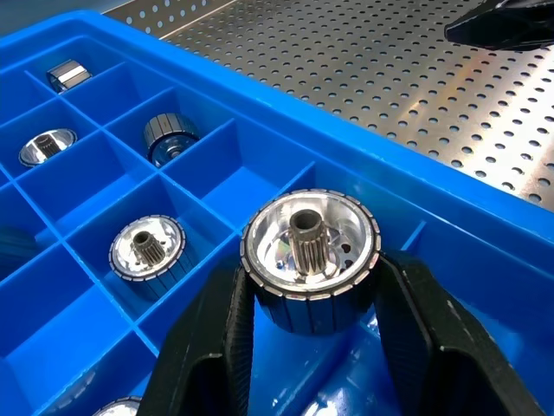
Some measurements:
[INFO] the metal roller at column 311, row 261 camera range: 9.1 centimetres.
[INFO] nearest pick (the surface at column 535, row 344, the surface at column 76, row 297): The surface at column 535, row 344.
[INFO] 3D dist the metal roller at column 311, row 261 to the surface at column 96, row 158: 16.2 centimetres.
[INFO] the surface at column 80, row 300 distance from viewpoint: 17.0 centimetres.
